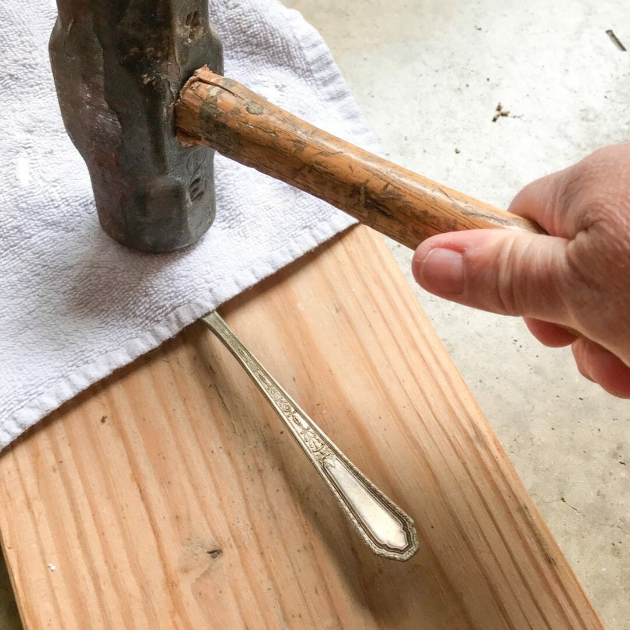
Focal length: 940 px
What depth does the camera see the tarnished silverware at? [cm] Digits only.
36
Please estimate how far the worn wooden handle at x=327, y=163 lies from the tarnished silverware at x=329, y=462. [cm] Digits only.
11
